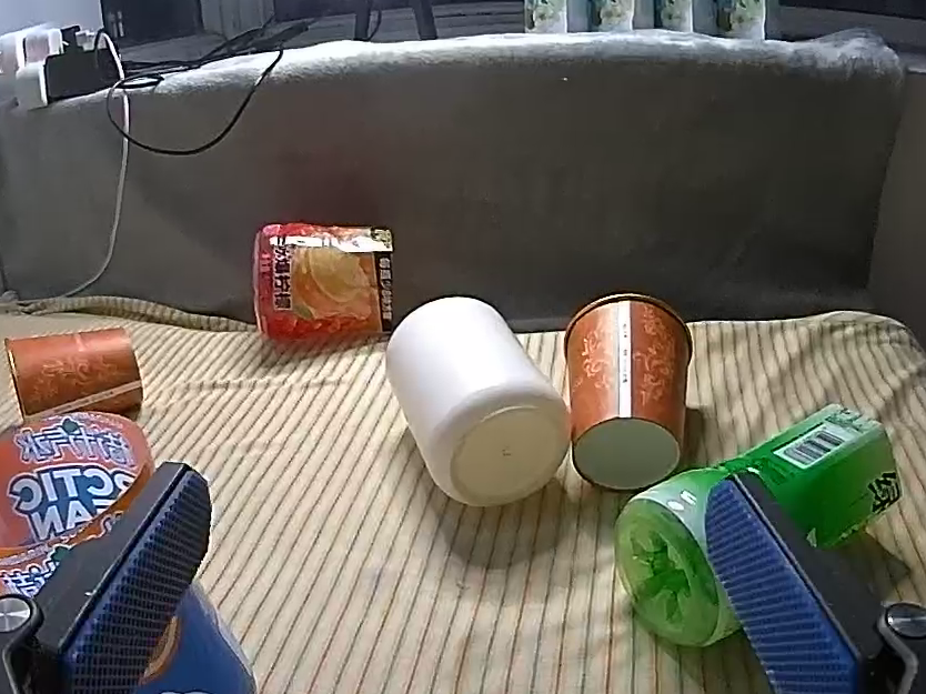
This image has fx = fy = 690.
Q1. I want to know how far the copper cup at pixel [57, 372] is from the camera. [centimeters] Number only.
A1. 37.1

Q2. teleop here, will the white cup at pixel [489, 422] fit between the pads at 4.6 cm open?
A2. No.

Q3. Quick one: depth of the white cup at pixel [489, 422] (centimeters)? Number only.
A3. 29.4

